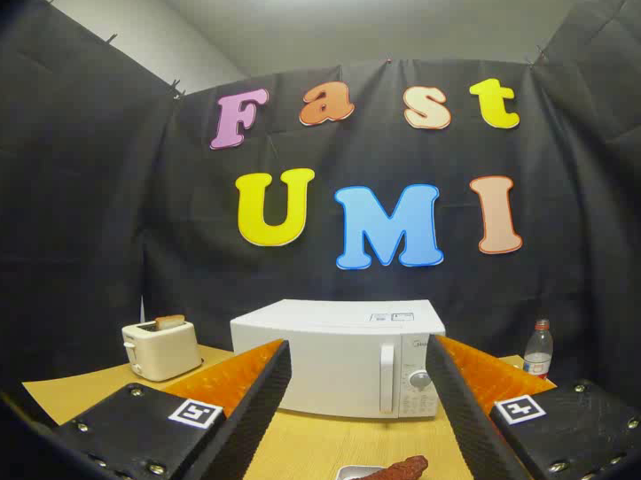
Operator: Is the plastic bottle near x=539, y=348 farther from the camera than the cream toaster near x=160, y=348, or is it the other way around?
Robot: The cream toaster sits farther back.
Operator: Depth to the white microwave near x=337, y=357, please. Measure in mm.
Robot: It's roughly 458 mm from the lens.
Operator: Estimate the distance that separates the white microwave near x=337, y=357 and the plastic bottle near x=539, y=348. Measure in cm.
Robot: About 38.1 cm apart.
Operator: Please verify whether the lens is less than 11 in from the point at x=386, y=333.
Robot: No.
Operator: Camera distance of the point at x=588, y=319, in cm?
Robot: Estimated at 60.1 cm.
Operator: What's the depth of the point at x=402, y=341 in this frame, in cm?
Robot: Approximately 42.4 cm.
